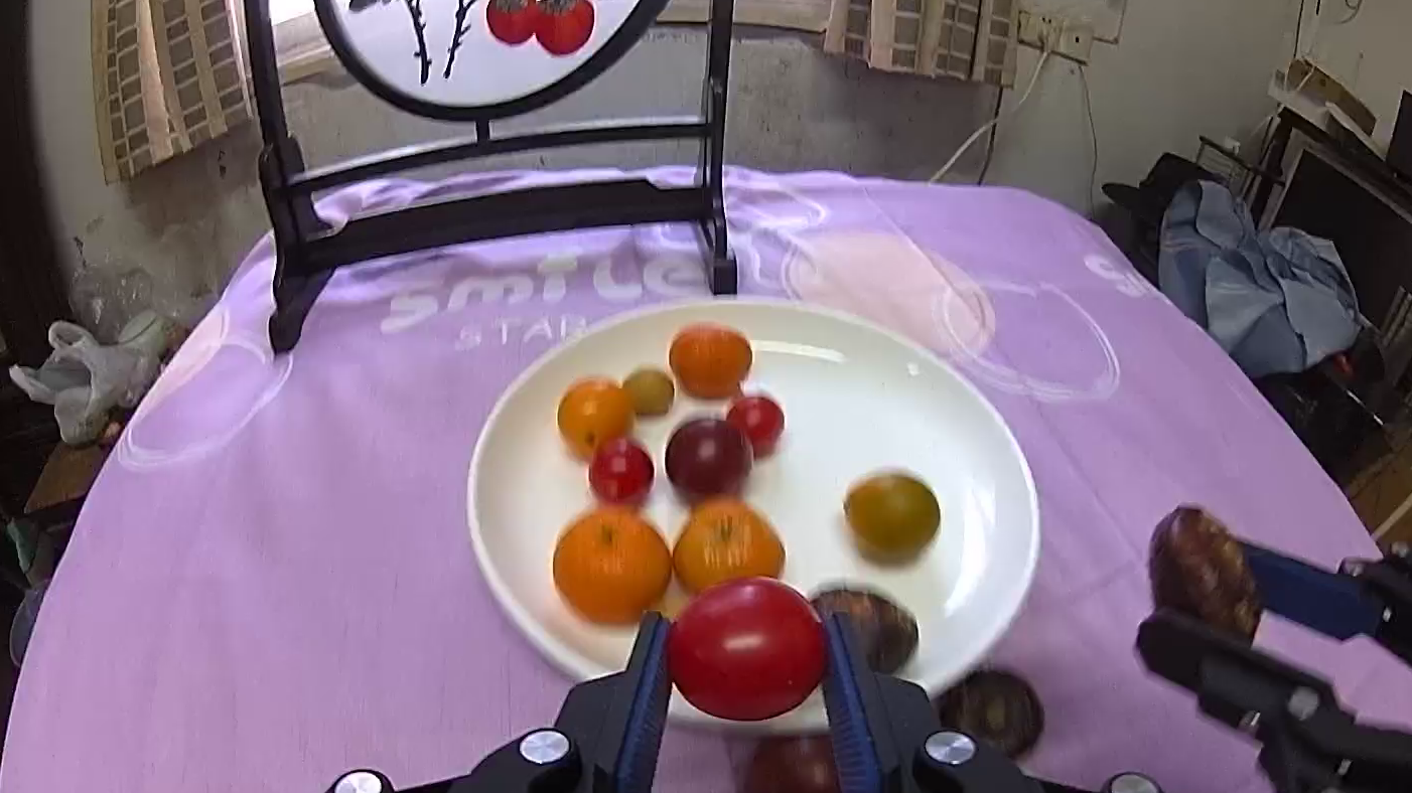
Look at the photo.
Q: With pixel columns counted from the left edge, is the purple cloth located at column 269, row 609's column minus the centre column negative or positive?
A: Negative
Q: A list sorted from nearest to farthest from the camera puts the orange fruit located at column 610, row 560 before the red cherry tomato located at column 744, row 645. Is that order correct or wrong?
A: Wrong
